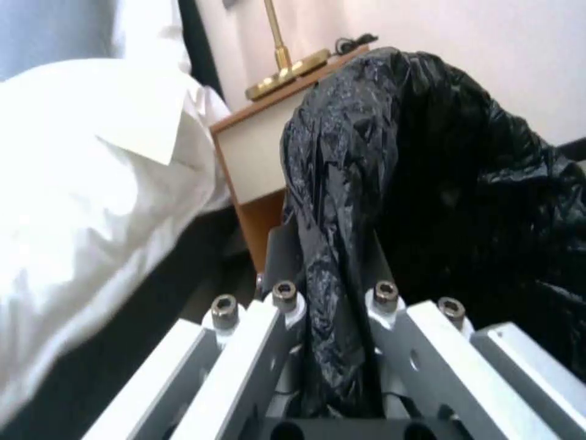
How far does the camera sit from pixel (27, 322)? Estimated at 12.9 inches.
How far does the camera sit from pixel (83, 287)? Estimated at 15.5 inches.
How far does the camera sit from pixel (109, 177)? Estimated at 18.1 inches.
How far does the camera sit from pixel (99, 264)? Estimated at 16.4 inches.
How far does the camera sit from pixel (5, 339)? Estimated at 12.1 inches.
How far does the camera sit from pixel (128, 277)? Estimated at 18.4 inches.
